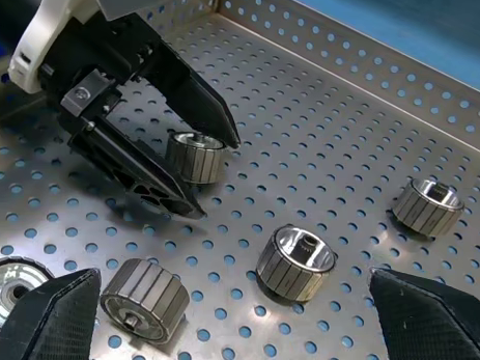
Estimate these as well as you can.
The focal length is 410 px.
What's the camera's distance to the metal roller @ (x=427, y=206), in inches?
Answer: It's 9.7 inches away.
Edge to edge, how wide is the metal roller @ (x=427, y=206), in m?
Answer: That'd be about 0.036 meters.
